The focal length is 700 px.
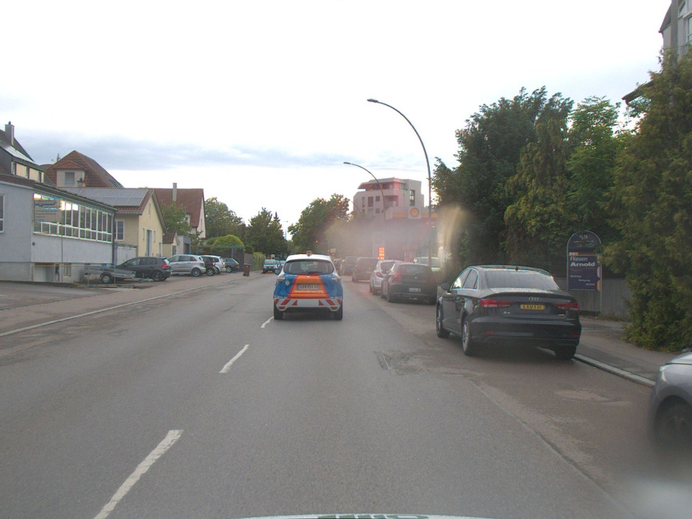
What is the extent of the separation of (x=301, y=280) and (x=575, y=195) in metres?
8.62

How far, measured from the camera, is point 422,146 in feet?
128

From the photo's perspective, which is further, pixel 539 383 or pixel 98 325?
pixel 98 325

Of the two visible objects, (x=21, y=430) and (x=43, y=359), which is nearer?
(x=21, y=430)

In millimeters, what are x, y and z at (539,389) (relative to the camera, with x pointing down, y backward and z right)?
(1449, -8208, 2263)

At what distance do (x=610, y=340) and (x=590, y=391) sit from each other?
5128mm

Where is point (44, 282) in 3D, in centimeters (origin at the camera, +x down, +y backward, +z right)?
(94, -2971, -1288)

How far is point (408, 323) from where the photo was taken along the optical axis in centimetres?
1608

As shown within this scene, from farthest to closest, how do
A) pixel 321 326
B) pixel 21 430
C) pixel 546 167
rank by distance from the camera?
pixel 546 167 → pixel 321 326 → pixel 21 430

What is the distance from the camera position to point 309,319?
16.8 m

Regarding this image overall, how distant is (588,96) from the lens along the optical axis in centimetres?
1857

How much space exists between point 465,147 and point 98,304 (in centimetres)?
1435

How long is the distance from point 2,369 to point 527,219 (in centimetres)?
1595

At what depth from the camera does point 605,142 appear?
791 inches

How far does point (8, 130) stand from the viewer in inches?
2482

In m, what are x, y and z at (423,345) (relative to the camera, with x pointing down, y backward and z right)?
(1.41, -11.98, 1.32)

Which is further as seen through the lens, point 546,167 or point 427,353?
point 546,167

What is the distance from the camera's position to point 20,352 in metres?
11.5

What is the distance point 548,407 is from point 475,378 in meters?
1.71

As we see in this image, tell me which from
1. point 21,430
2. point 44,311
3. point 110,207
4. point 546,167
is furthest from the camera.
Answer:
point 110,207

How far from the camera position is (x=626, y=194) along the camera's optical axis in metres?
12.0

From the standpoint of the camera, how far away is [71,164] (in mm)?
71974

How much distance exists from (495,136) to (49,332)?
16.2m
